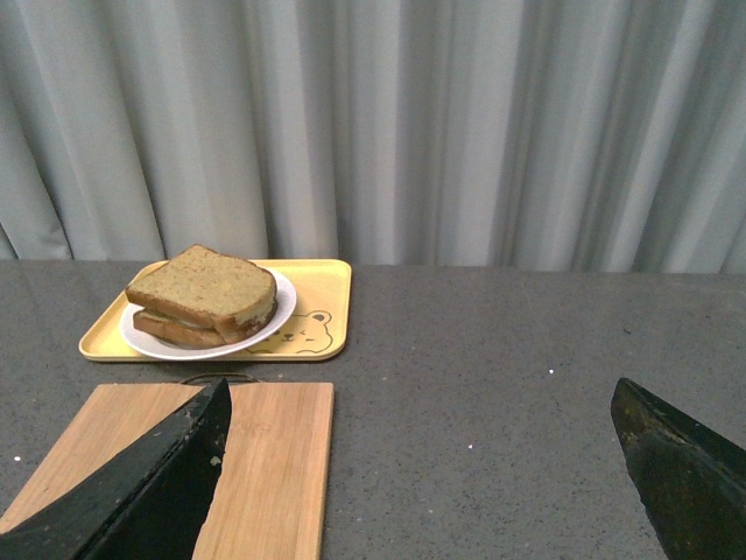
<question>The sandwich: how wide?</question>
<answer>approx. 15.4 centimetres</answer>
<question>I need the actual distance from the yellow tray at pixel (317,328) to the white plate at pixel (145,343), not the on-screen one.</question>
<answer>approx. 19.6 centimetres</answer>
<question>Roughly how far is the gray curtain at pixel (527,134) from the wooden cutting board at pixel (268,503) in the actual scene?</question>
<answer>approx. 57.6 centimetres</answer>
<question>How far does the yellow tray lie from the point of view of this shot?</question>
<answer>approx. 57.8 centimetres</answer>
